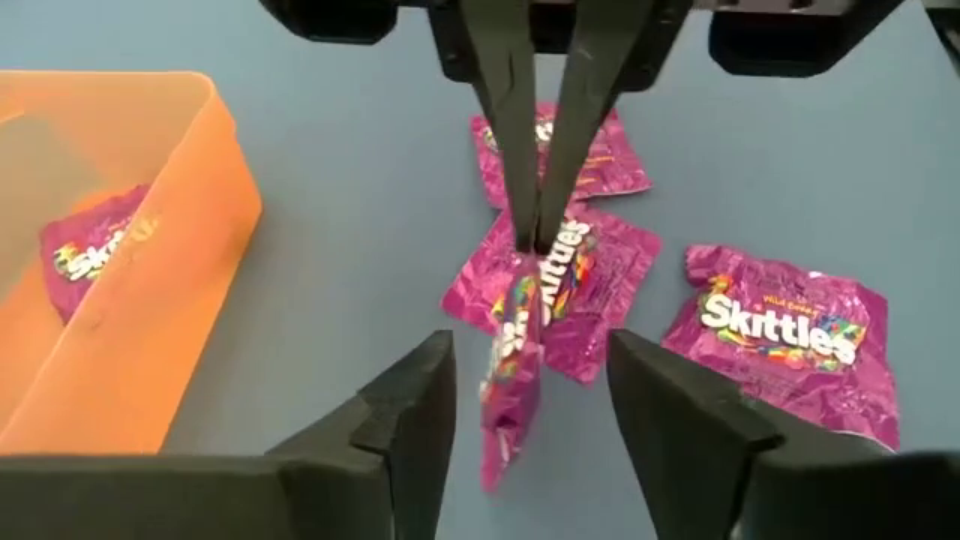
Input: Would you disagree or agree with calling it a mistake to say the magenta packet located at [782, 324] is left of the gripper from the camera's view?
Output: agree
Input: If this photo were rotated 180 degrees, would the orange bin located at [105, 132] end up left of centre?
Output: no
